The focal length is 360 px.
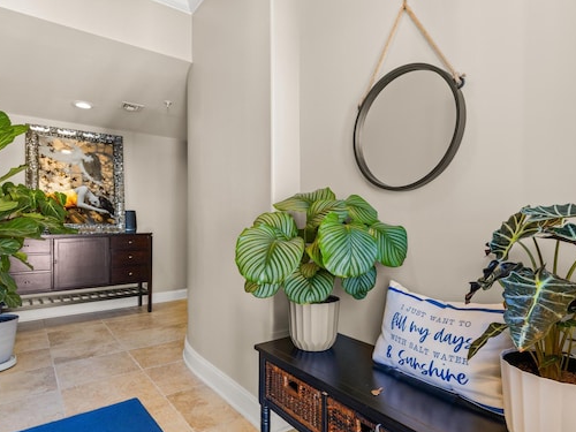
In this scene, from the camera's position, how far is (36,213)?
2792mm

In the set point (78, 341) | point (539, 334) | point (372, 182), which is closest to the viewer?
point (539, 334)

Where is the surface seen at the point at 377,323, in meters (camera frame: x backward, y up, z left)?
(-1.52, -0.46, -0.39)

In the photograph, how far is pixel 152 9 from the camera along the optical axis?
263 cm

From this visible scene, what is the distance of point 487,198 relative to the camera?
117cm

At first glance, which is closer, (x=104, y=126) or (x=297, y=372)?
(x=297, y=372)

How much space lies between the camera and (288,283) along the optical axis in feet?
4.50

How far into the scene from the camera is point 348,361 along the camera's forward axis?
1.34 m

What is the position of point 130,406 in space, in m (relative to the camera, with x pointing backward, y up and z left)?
(-2.09, -1.12, 0.93)

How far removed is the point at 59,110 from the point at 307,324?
3672mm

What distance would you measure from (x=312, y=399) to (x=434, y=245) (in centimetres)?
71

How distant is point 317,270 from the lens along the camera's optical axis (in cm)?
137

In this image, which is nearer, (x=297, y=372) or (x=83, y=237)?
(x=297, y=372)

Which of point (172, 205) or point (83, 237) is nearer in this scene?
point (83, 237)

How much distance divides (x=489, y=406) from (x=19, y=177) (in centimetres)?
459

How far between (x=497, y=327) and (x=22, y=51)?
10.6 feet

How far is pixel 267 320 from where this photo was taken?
1851mm

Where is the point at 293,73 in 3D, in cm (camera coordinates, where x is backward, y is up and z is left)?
(-194, 76, -3)

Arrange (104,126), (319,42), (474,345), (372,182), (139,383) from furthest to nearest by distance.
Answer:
(104,126), (139,383), (319,42), (372,182), (474,345)

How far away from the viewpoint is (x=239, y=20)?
2.16 m

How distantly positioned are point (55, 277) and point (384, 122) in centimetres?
362

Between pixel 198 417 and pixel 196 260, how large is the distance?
104 centimetres

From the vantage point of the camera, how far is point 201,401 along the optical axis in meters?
2.16
